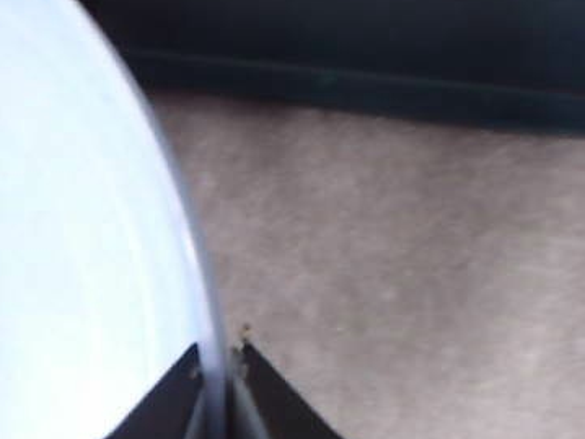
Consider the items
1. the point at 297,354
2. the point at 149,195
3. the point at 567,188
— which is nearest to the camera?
the point at 149,195

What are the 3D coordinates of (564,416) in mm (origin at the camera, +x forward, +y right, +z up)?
(212, 74, -54)

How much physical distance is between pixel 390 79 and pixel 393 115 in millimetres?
11

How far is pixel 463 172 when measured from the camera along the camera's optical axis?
0.23 metres

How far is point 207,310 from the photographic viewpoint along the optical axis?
0.370 feet

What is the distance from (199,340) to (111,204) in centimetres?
3.9

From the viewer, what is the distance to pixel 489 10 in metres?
0.22

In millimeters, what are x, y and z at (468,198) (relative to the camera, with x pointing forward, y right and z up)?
(224, 52, 6)

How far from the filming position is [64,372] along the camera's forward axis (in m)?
0.15

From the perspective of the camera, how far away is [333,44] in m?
0.24

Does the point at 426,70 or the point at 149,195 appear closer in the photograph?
the point at 149,195

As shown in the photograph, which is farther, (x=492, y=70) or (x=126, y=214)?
(x=492, y=70)

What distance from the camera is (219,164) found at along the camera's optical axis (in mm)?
253

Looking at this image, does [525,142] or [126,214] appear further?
[525,142]

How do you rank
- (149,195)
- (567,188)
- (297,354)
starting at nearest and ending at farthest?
(149,195) → (567,188) → (297,354)

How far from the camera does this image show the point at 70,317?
15.0 cm

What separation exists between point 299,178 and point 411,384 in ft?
0.24

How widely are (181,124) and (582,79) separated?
128 mm

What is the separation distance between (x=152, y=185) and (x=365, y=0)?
147 mm

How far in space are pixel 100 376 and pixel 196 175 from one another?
118mm

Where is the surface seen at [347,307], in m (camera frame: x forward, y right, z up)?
(0.235, 0.017, -0.028)

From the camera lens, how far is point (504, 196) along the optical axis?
22.0cm

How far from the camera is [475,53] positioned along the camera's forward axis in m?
0.22
